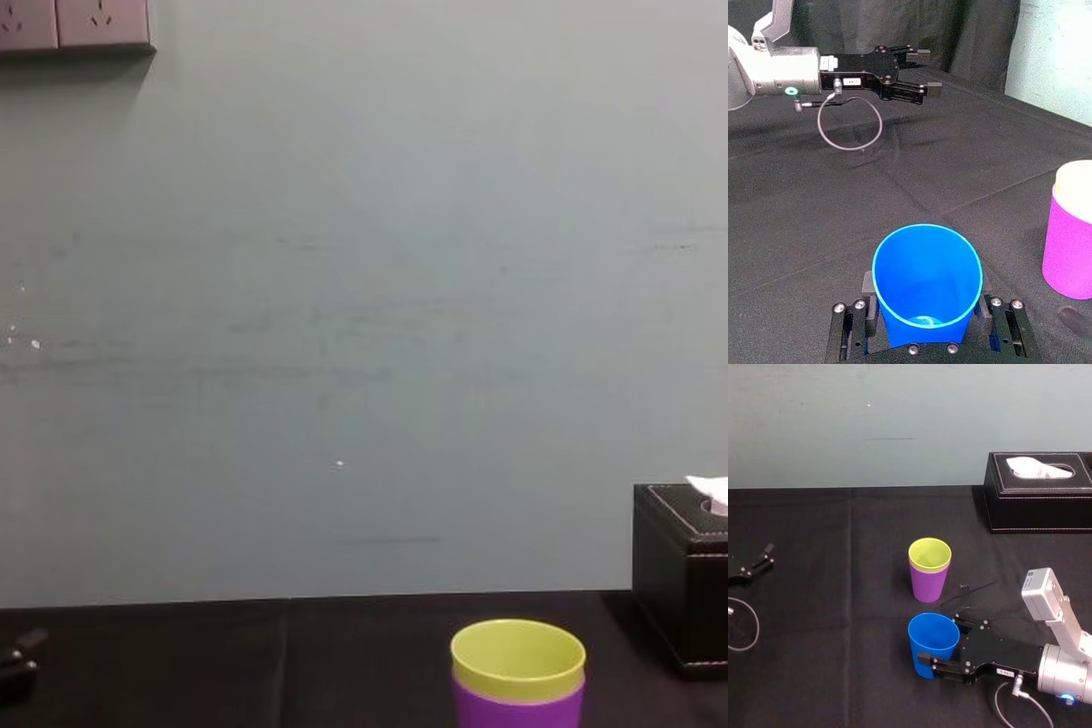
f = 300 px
Is the blue cup @ column 926, row 281 nearer to the point the photo was taken from than the point at column 872, row 237?
yep
Could you check which is nearer to the camera, the point at column 854, row 292 or the point at column 983, row 336?
point at column 983, row 336
the point at column 931, row 15 or the point at column 771, row 108 nearer to camera
point at column 771, row 108
Is the point at column 932, row 45 at less than 20 inches from the camera?
nope
Using depth, how far is the blue cup @ column 926, row 281 from the point at column 931, row 15? In inches, please. Just the number.
29.6
camera to the point at column 1024, row 14 distance pls
In inches, please. Just the number.
33.6
